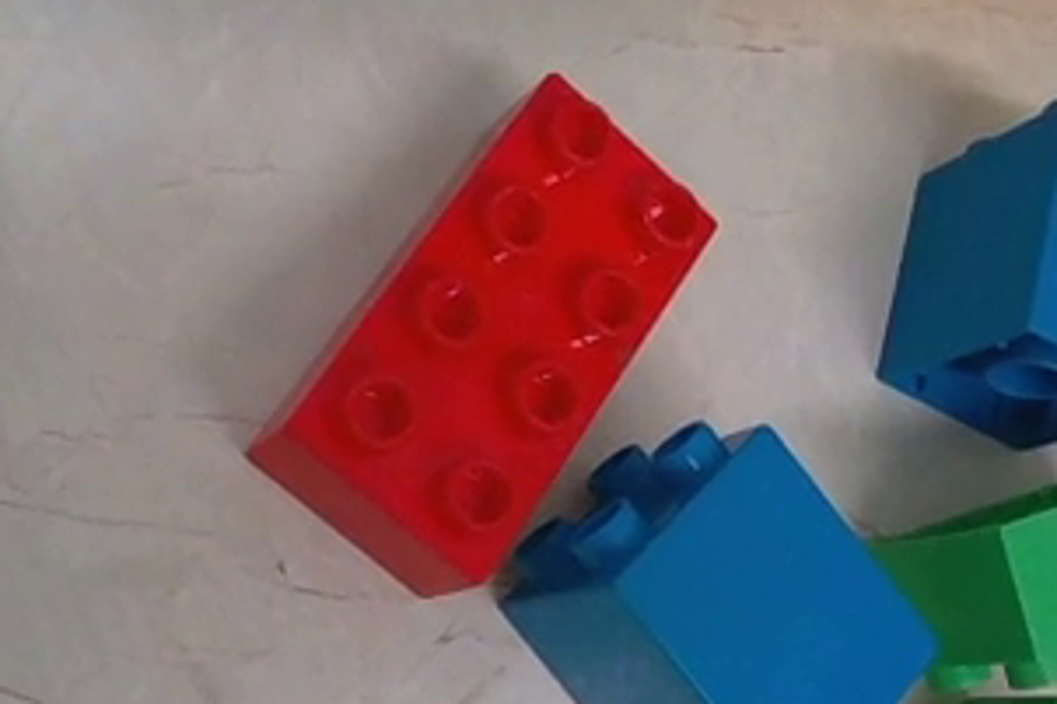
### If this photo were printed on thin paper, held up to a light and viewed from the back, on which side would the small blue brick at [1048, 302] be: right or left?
left

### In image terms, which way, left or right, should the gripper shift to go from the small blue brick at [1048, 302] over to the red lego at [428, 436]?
left

